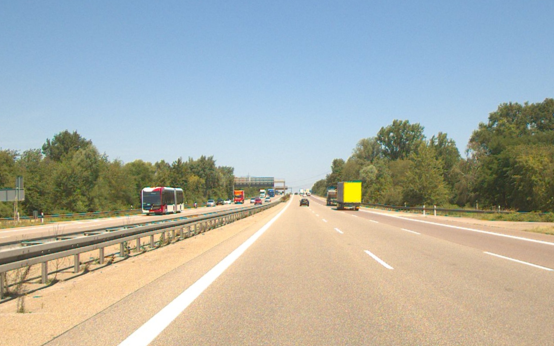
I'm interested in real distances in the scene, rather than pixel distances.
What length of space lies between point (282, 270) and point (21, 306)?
6.54 metres

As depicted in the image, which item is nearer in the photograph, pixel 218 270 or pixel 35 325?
pixel 35 325

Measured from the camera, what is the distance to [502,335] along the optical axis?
8.13 metres

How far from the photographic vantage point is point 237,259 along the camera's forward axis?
1889 centimetres

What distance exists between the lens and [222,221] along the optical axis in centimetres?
4346

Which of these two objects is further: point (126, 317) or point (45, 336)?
point (126, 317)

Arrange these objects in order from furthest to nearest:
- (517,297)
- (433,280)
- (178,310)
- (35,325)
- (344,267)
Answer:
(344,267), (433,280), (517,297), (178,310), (35,325)

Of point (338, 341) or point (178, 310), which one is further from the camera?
point (178, 310)

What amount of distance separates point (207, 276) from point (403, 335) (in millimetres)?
7068

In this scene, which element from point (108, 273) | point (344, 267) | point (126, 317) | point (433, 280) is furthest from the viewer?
point (344, 267)

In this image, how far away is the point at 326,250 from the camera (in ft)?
72.2

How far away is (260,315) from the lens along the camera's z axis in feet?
31.4

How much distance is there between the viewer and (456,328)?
8.64 meters

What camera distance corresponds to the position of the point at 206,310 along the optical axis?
9941 mm

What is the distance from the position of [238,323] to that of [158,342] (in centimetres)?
141

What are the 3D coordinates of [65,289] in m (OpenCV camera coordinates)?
(-3.64, 1.91, 12.59)

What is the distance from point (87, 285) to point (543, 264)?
36.2 feet

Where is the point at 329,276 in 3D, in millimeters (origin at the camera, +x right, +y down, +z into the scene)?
(1075, 2005, 14599)

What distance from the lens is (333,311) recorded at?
10.0m

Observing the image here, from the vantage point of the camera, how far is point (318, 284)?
1313cm

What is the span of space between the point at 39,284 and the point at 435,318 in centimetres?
760

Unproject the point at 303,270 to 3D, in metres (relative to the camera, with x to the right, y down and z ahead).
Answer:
(0.58, 2.06, 15.96)

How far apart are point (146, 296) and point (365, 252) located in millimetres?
11006
